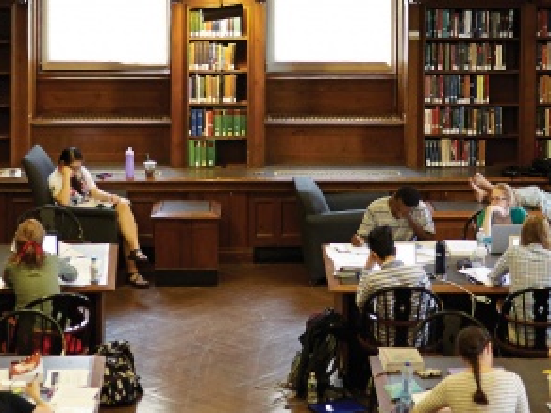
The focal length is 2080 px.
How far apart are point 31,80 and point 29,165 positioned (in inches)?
62.5

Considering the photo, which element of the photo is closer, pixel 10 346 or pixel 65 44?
pixel 10 346

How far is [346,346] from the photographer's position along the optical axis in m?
11.4

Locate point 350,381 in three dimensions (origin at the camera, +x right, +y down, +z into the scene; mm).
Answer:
(410, 965, 11461)

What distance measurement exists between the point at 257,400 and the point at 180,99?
4.19 m

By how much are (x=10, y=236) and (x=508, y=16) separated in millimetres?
3994

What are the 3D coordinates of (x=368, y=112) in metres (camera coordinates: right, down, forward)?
(0.71, -0.71, 15.71)

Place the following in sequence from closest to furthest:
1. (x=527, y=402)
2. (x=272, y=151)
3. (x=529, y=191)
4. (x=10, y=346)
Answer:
(x=527, y=402), (x=10, y=346), (x=529, y=191), (x=272, y=151)

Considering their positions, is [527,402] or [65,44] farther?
[65,44]

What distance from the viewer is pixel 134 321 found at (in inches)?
518

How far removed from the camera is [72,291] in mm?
11329

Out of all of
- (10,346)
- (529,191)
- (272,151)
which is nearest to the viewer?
(10,346)

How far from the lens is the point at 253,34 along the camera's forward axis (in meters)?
15.1

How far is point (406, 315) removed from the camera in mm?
10890

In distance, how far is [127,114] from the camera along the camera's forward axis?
51.2 feet

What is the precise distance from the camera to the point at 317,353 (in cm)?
1135

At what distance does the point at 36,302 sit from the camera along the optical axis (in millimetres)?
10654

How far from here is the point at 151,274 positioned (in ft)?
46.7

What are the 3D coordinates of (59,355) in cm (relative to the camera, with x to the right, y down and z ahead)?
(-106, 73, 1022)

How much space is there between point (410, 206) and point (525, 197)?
3.84 ft

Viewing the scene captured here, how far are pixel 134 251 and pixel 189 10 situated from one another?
2029mm

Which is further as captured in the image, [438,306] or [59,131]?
[59,131]

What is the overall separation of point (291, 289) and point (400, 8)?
2.72 m
